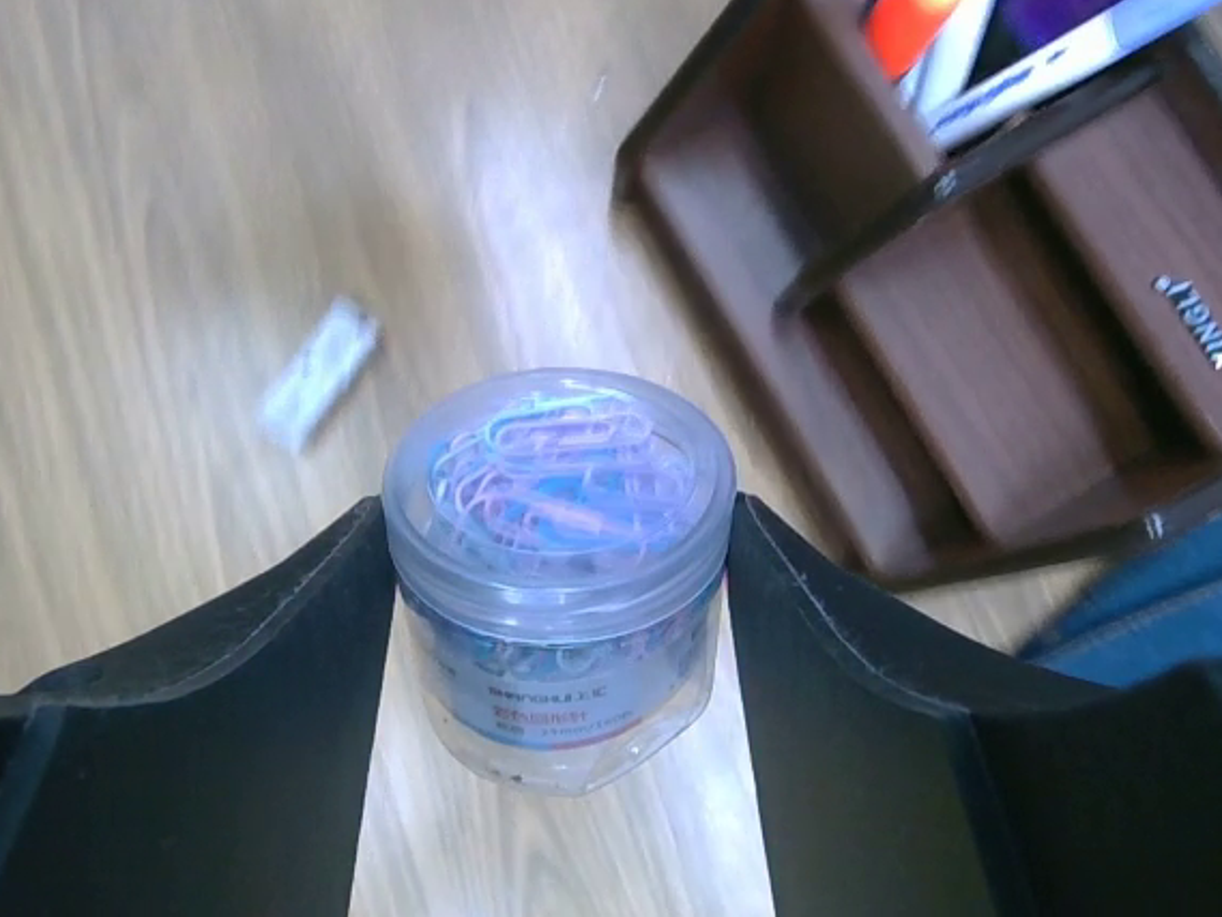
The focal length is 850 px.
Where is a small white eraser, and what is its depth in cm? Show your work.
Location: (340, 346)
Opposite edges: (271, 438), (364, 313)
Apparent size = sqrt((364 - 271)^2 + (438 - 313)^2) = 156 px
Physical size ≈ 6.0 cm
Depth = focal length * physical size / apparent size = 850 * 6.0 / 156 = 32.7 cm
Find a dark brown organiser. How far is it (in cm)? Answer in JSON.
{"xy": [984, 381], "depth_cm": 25.9}
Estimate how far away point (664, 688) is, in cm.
13.6
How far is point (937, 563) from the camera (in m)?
0.269
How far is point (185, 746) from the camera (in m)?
0.067
